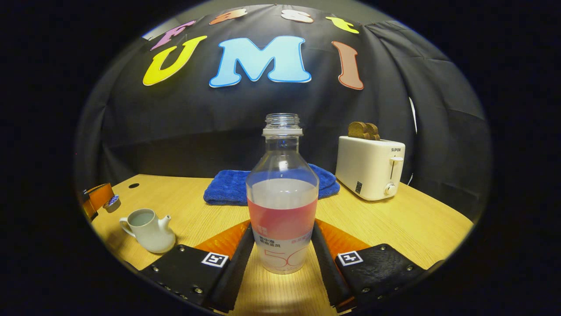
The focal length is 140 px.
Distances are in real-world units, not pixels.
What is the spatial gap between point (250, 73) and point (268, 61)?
9.3cm

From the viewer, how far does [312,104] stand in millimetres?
448

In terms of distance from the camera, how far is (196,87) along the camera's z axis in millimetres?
386

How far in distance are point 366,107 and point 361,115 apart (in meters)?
0.055

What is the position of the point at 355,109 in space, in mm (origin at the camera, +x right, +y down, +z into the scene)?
(299, -240, 469)

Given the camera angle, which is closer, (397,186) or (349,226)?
(349,226)

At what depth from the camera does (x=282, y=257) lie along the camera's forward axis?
0.326ft

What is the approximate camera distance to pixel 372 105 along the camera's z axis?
47.2cm

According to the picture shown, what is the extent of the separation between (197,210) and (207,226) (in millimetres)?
76

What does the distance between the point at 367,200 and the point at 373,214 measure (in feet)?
0.202

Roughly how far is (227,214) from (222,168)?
0.858 feet

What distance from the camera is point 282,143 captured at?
96 millimetres

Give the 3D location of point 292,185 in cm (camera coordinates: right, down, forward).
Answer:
(0.8, 1.8, 9.0)

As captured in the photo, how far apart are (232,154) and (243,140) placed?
0.225 feet

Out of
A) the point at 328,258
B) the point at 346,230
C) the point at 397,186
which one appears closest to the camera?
the point at 328,258

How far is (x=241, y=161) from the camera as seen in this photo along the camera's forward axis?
479 millimetres

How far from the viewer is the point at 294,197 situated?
0.087 m

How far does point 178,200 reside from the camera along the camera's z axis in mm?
291

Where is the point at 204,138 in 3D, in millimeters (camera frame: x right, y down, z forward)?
(-276, -92, 444)

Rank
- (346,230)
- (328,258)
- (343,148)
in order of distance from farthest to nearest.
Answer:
1. (343,148)
2. (346,230)
3. (328,258)

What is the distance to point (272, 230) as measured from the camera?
0.091m

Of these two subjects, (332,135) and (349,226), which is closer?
(349,226)

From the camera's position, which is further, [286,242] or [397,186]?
[397,186]
